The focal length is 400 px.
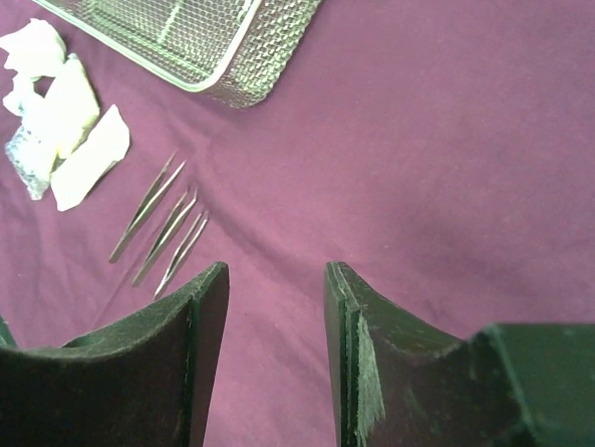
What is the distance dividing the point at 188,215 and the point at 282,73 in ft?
0.49

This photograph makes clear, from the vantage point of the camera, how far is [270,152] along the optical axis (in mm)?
325

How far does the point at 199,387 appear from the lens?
0.10 meters

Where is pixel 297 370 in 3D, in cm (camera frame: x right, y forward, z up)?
(0.0, 28.8, -10.7)

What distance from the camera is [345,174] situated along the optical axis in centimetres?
29.1

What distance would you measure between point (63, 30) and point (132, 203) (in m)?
0.28

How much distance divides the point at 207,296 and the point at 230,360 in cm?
23.1

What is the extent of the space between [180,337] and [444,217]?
0.694 feet

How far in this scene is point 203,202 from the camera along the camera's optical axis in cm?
35.0

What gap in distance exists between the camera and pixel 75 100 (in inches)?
17.20

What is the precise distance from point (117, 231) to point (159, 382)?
1.211ft

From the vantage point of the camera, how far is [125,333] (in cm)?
7.7

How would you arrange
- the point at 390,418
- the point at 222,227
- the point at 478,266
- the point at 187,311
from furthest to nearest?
the point at 222,227
the point at 478,266
the point at 187,311
the point at 390,418

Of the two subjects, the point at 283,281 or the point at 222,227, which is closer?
the point at 283,281

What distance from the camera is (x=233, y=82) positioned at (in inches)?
11.30

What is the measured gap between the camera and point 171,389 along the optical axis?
0.07 meters

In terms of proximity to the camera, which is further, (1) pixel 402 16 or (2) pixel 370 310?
(1) pixel 402 16

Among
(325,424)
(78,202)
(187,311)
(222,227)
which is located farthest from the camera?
(78,202)

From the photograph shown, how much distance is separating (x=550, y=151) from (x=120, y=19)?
45.3cm

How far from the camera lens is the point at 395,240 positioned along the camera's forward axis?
10.50 inches

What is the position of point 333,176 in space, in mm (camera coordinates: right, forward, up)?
(27, 296, 35)

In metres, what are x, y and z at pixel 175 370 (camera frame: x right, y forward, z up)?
(-0.024, 0.077, -0.029)

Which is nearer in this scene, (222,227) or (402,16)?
(402,16)
